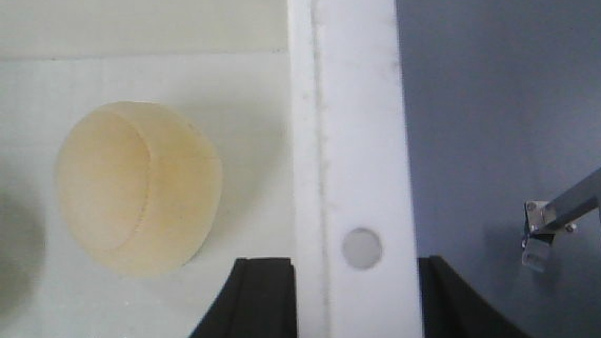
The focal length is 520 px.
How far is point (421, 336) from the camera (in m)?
0.082
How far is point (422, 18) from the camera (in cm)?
130.5
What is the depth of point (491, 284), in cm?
112.6
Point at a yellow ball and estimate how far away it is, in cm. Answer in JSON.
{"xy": [138, 187], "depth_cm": 25.4}
